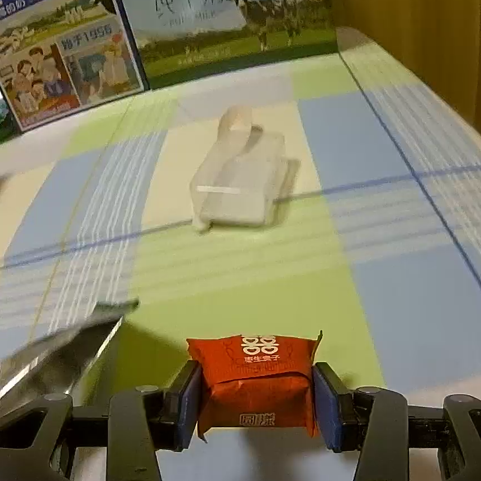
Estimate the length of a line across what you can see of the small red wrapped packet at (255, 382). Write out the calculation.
Real size ≈ 3.1 cm
Edges: (254, 336), (256, 427)
Size in the image = sqrt((256 - 254)^2 + (427 - 336)^2) = 91 px
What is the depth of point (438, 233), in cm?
26.3
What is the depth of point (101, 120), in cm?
51.5
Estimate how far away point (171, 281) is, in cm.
27.9
